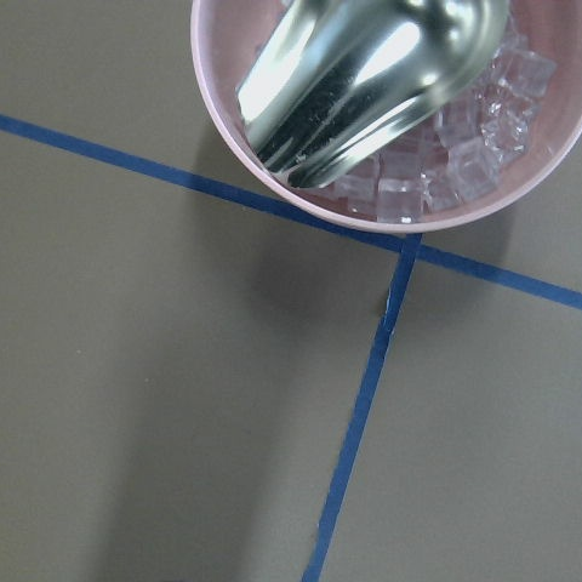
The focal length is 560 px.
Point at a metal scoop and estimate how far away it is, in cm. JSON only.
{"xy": [348, 73], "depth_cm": 29.2}
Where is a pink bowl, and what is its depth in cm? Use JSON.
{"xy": [566, 30], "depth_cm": 29.8}
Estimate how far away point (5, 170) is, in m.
0.365
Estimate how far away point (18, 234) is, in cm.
36.1
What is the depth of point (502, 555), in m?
0.341
